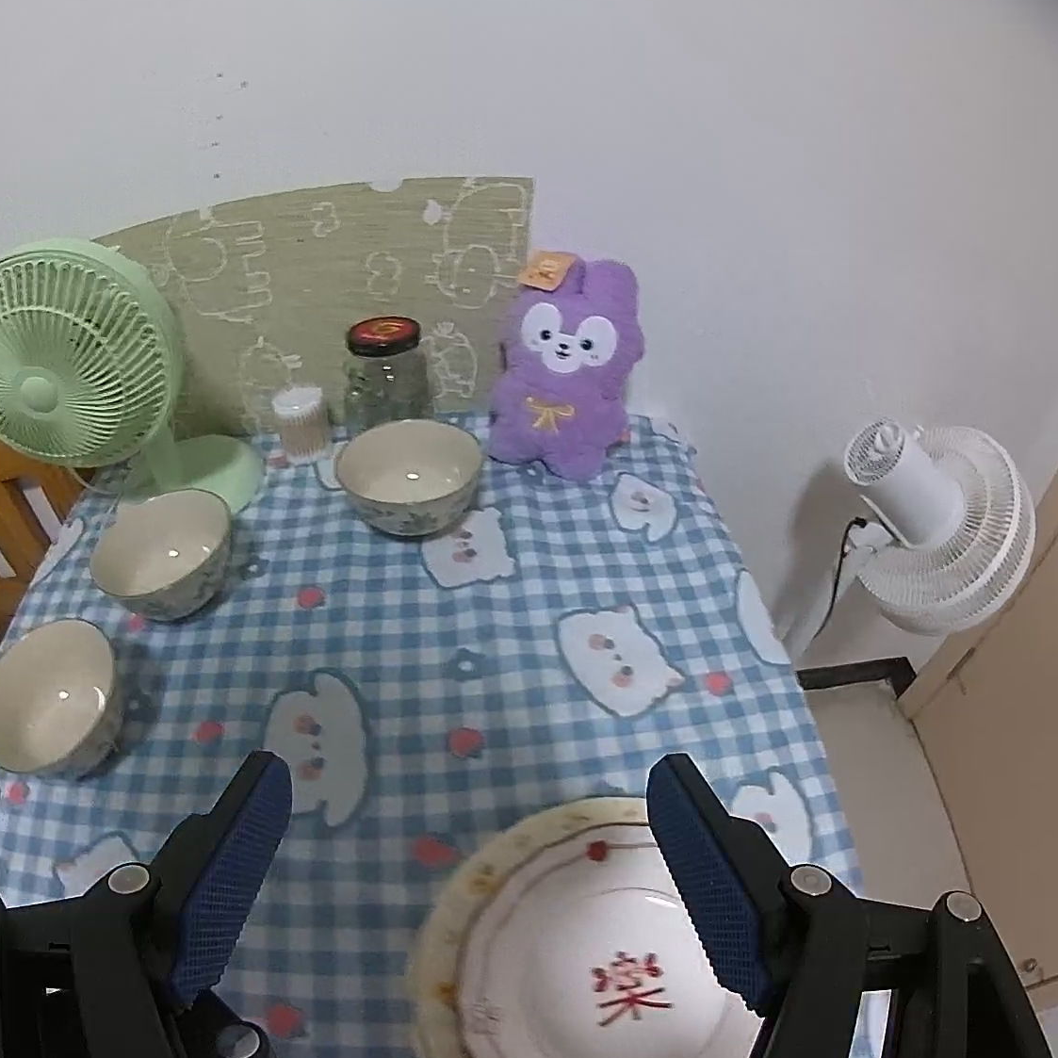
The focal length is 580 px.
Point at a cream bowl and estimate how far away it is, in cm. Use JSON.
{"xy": [406, 475], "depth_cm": 51.4}
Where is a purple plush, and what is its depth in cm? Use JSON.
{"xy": [574, 339], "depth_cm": 48.8}
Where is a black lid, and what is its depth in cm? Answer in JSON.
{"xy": [380, 334], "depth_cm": 49.2}
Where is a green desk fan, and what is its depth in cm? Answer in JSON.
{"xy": [66, 334], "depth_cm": 30.1}
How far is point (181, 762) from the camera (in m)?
0.367
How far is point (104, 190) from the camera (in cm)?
38.1
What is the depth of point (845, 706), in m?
1.190
